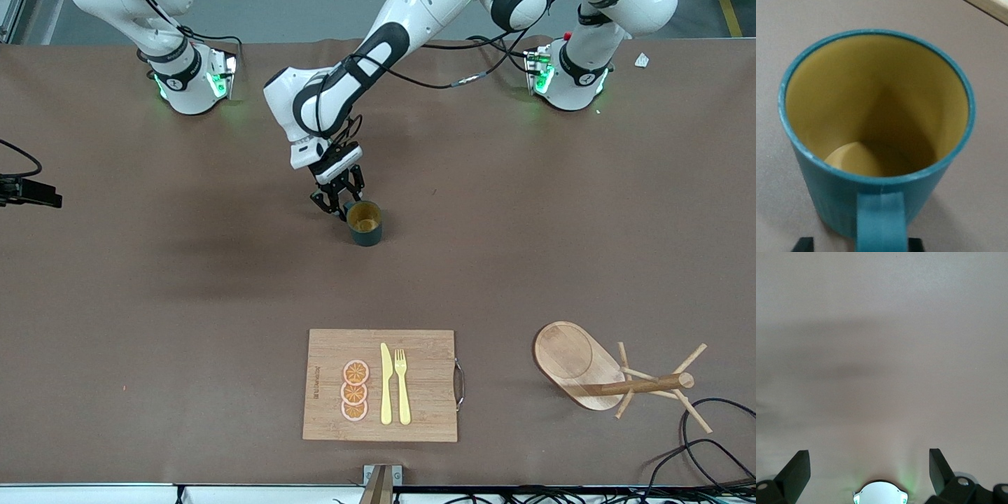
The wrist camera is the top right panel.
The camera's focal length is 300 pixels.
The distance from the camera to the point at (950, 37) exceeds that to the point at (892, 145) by 4 inches.
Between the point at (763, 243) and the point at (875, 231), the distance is 4 inches.
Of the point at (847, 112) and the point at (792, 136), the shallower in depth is the point at (792, 136).
